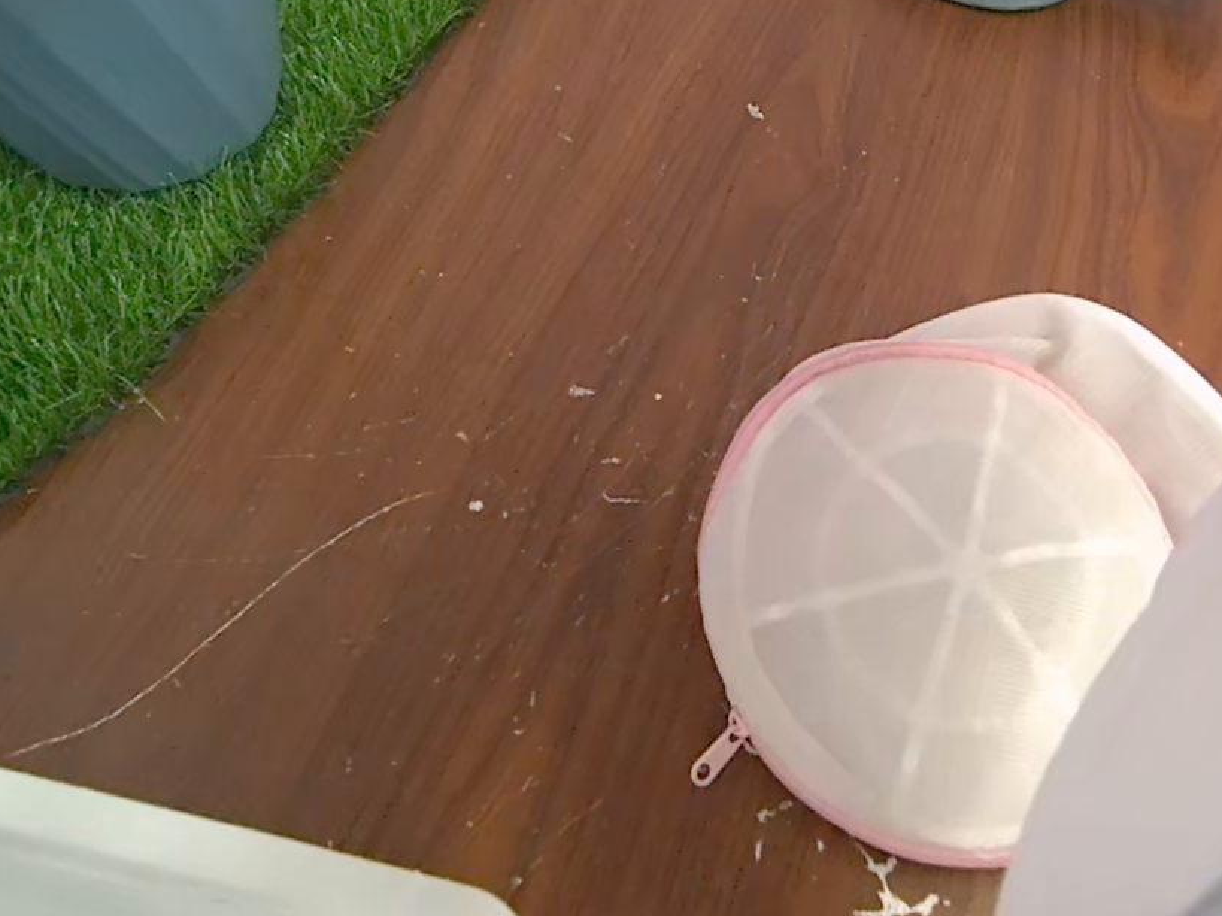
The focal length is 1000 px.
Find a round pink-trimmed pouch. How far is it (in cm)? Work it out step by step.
Position in the image: (924, 582)
Edge pixels: (788, 784), (1078, 299)
Size in the image = √((1078 − 788)² + (784 − 299)²) = 565 px
Real size ≈ 18.1 cm
Distance from the camera = focal length × real size / size in the image = 1000 × 18.1 / 565 = 32.0 cm
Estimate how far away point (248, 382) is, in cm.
37.4
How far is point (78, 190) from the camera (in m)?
0.393
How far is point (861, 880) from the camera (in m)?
0.313
